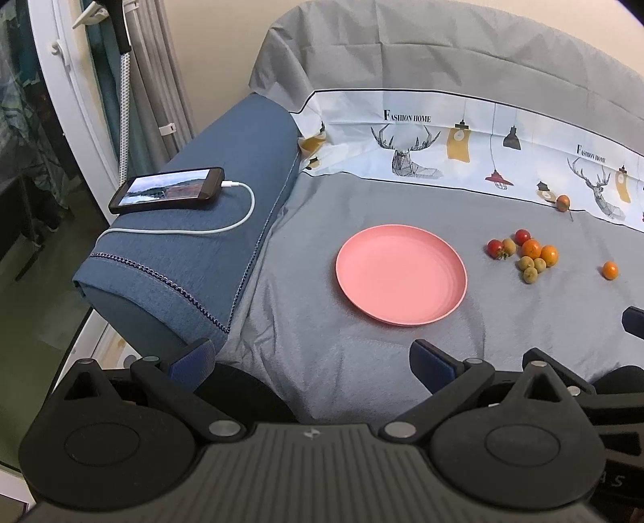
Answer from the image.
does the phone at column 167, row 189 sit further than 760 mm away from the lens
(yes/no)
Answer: No
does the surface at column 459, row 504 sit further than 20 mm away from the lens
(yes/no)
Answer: Yes
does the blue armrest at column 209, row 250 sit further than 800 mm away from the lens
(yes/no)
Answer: No
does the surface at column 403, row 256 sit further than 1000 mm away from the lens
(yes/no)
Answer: No
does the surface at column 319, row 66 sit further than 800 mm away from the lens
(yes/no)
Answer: No
